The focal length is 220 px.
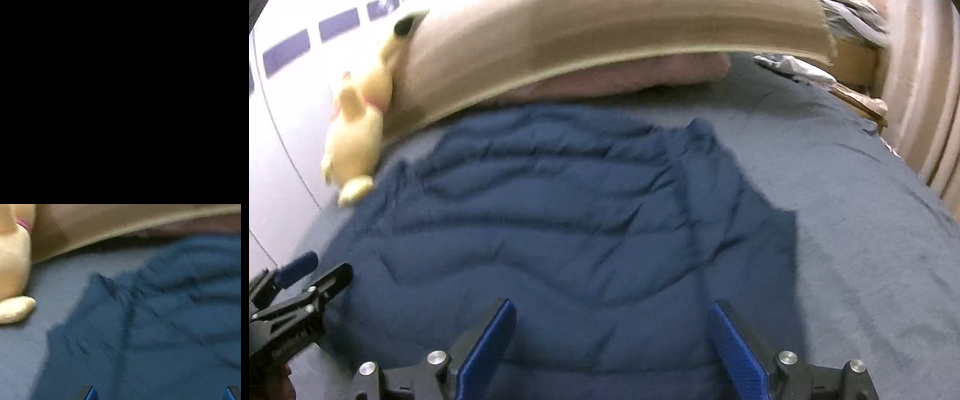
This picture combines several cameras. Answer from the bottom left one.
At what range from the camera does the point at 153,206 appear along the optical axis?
0.405 m

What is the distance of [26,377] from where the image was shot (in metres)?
0.256

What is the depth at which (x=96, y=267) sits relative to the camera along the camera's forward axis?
0.474 metres

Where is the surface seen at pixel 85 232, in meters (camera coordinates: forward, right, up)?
(0.443, -0.074, 0.145)

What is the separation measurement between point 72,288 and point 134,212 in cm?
19.0

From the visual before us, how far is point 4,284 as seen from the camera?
36.3cm

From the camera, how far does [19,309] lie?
0.349 meters

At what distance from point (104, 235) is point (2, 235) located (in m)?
0.208

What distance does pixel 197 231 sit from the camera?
44.7 cm

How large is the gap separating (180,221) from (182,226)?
15 mm

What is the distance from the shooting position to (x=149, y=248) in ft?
1.662

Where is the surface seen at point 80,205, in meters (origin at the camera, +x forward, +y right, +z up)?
(0.414, -0.087, 0.194)

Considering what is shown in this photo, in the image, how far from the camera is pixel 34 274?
1.738 feet

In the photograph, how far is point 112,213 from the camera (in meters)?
0.418

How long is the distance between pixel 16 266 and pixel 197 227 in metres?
0.372

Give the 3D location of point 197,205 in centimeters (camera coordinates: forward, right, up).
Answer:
(39.4, 14.5, 19.6)
